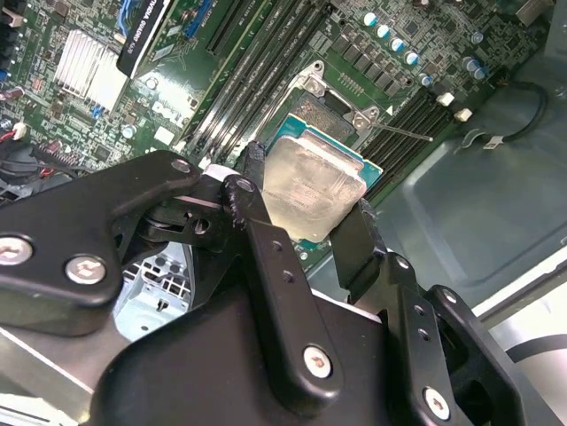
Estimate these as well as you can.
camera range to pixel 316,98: 264 mm.
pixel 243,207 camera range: 100 mm.
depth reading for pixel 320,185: 143 mm.
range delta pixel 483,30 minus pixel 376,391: 170 mm.
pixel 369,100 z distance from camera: 268 mm.
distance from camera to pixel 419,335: 83 mm.
